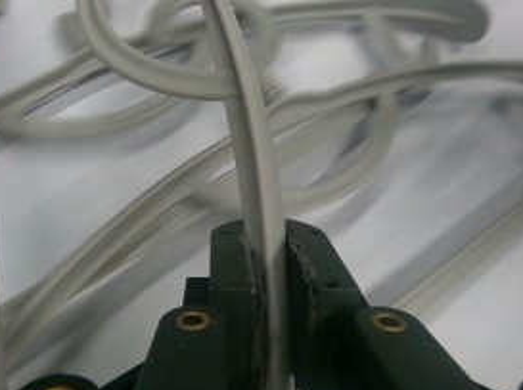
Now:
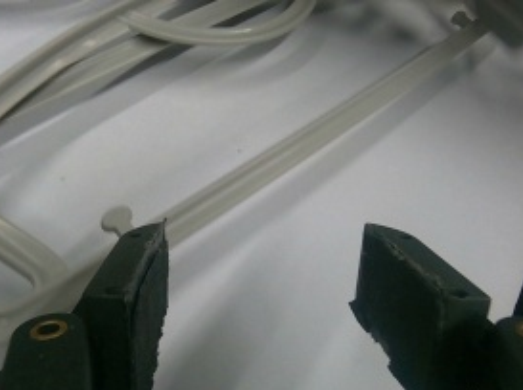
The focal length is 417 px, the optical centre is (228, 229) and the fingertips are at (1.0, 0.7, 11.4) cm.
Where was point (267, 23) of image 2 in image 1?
[334, 181]
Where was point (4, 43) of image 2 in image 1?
[58, 185]
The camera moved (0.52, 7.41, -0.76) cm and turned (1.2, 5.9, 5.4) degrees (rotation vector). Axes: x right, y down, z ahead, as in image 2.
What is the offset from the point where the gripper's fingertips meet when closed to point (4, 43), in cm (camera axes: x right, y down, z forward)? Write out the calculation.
Match in image 1: (58, 185)
Lens distortion: small
With the camera's turn undone = (58, 185) rotated by (-1.2, -5.9, -5.4) degrees = (3, 211)
Disparity in y = 211 - 43 = 168 px
Pixels from centre = 211 - 229 = -18 px
Depth = (focal length * move down - pixels from centre * move ahead) / disparity = (417 * 7.41 - (-18) * (-0.76)) / 168 = (3089.97 - 13.68) / 168 = 3076.29 / 168 = 18.3 cm
Right of the camera ≈ -9.9 cm
Down from the camera ≈ -8.3 cm
Offset = (right, down, depth) - fingertips = (-9.9, -8.3, 18.3) - (1.0, 0.7, 11.4) = (-10.9, -9.0, 6.9) cm
Between the fingers? no
